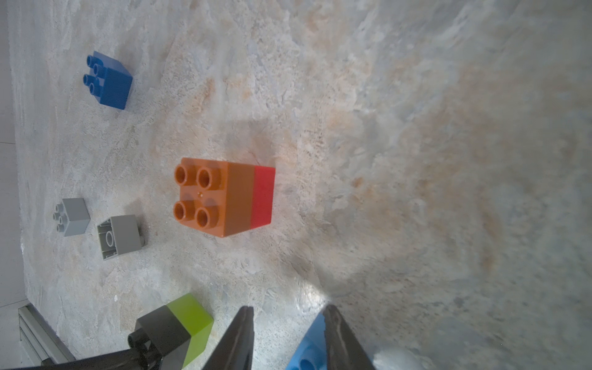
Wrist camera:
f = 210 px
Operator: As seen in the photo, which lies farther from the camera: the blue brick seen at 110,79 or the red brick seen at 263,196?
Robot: The blue brick.
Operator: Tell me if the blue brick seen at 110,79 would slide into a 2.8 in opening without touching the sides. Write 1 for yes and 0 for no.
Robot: 1
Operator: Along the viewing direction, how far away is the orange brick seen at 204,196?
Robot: 3.9 in.
